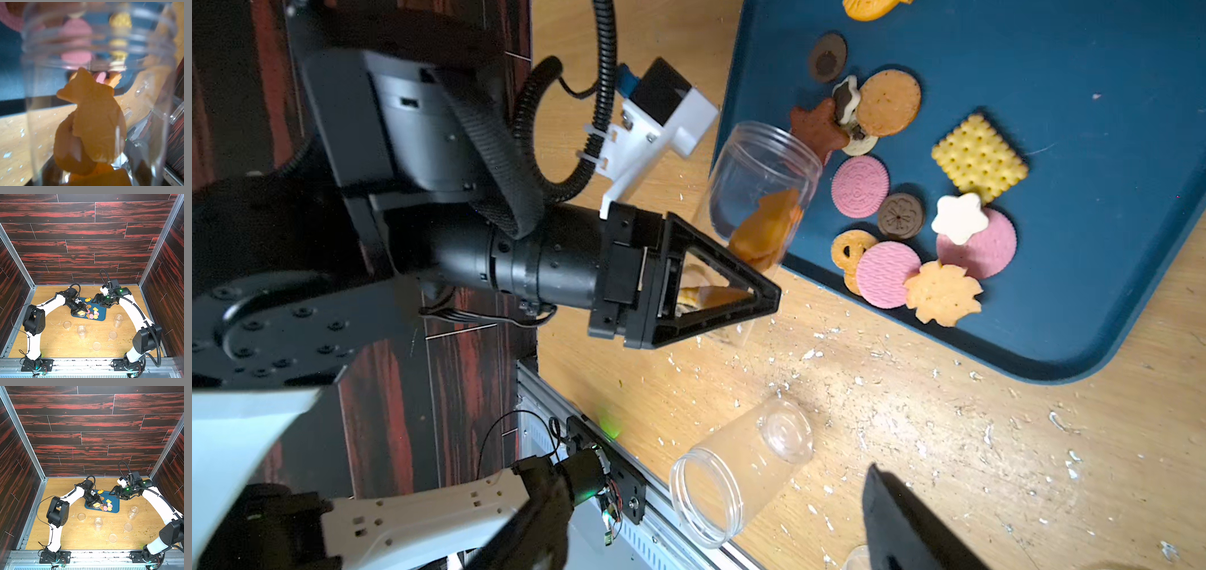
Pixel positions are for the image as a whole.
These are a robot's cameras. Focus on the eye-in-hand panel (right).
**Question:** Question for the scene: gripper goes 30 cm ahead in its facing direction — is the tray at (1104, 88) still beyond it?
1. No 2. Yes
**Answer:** 1.

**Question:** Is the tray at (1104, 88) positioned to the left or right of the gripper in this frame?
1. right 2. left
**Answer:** 1.

